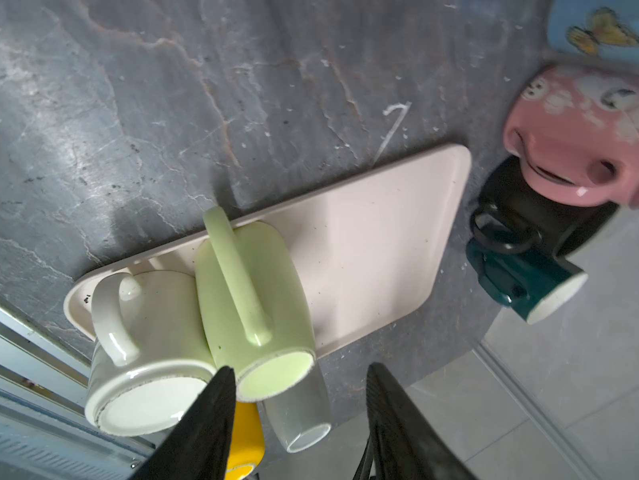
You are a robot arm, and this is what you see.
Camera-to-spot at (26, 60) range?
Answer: About 116 mm.
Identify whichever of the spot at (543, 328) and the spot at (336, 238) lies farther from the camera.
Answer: The spot at (543, 328).
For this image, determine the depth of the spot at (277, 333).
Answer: About 162 mm.
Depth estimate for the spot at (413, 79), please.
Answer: About 214 mm.
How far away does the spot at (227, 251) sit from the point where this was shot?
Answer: About 158 mm.
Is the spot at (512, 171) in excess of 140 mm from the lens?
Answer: Yes.
